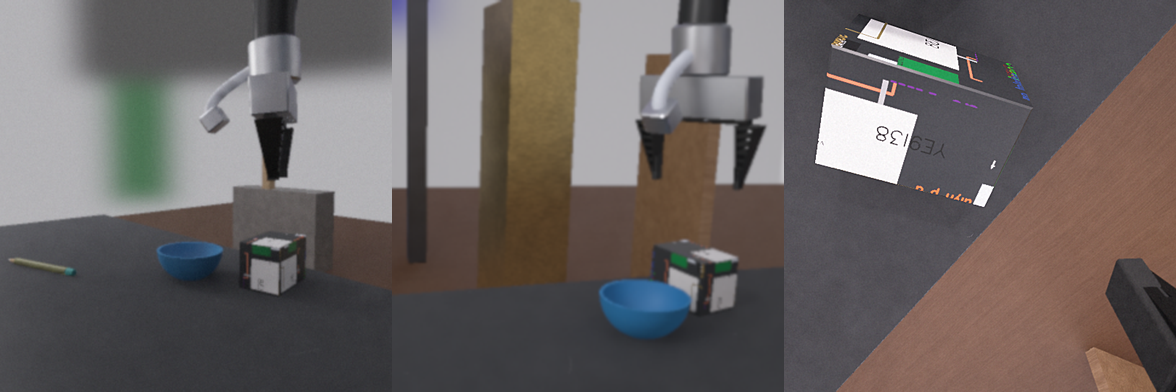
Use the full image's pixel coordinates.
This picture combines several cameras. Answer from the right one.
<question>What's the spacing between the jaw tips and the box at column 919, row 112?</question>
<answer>Around 76 millimeters.</answer>
